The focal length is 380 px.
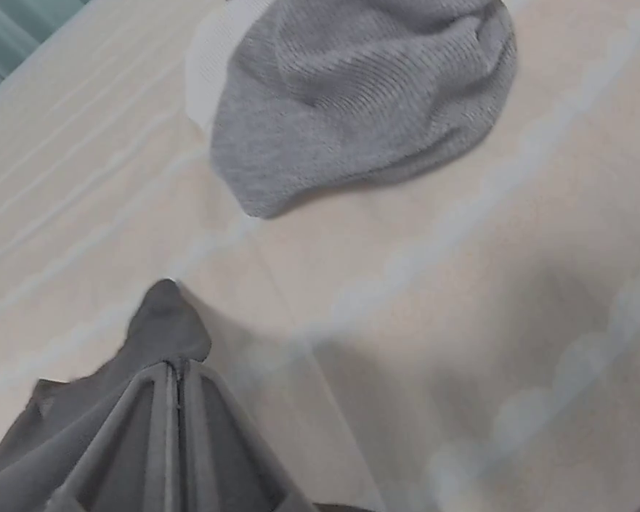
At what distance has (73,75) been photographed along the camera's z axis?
0.450m

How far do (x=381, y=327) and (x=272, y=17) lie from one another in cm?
17.0

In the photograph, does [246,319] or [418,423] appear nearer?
[418,423]

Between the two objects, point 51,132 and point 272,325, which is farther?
point 51,132

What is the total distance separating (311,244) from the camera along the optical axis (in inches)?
7.57

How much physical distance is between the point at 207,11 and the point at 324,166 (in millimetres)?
321

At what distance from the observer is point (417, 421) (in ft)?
0.482

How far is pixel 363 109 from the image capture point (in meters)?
0.163

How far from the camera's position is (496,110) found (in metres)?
0.177

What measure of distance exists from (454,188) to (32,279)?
0.317 meters

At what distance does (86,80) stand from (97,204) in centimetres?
28.3

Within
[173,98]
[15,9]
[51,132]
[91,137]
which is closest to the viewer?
[173,98]

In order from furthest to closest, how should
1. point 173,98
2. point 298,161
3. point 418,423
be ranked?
point 173,98
point 298,161
point 418,423

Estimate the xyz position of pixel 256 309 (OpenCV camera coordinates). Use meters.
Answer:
(-0.030, 0.027, 0.187)

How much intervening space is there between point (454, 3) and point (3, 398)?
37.0cm

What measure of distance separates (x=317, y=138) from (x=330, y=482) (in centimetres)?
14.0

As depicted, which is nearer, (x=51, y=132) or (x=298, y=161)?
(x=298, y=161)

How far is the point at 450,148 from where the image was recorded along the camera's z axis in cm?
16.7

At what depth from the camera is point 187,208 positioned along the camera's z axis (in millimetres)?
230

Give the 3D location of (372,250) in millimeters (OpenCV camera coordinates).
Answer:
(24, -2, 181)

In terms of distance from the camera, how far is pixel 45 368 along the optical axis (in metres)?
0.212

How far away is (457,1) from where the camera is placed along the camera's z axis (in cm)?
15.0

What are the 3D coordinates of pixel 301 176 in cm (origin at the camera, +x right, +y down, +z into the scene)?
(-0.7, -3.5, 16.8)
